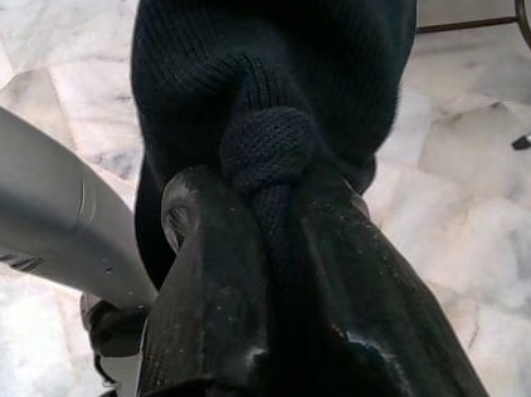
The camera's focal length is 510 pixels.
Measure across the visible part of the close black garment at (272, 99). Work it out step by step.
Real size ≈ 5.4 cm
Endpoints: (136, 99), (395, 99)
Size in pixels = 395 - 136 = 259 px
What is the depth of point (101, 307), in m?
0.458
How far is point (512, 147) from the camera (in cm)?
111.1
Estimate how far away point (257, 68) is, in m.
0.084
